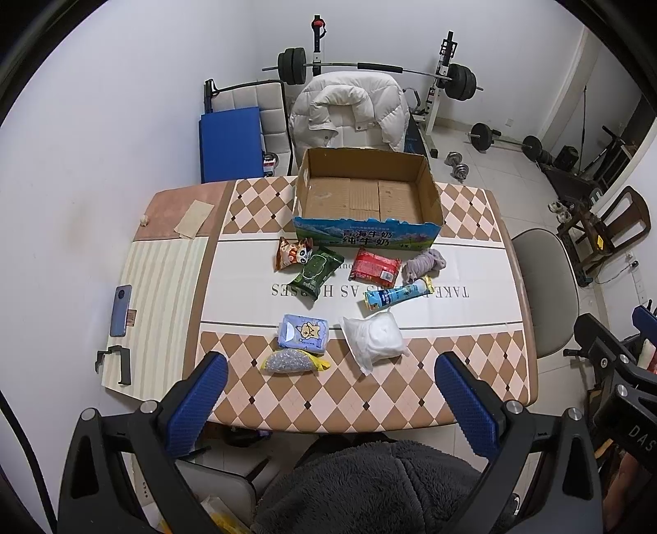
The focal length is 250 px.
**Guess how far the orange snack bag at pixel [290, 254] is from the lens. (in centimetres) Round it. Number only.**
54

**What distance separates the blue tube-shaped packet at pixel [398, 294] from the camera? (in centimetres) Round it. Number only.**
51

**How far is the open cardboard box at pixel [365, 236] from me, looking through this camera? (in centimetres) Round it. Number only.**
54

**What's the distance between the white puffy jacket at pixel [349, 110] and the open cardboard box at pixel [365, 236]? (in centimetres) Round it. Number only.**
74

